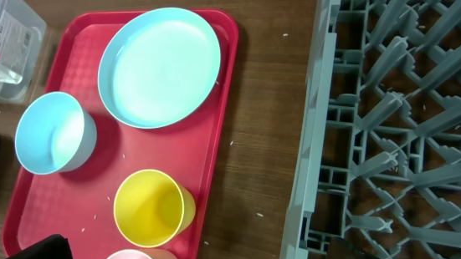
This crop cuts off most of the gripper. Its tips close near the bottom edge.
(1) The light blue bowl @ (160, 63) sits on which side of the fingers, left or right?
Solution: Left
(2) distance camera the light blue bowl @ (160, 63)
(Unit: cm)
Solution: 39.9 cm
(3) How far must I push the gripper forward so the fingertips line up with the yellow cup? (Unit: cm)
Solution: 20.4 cm
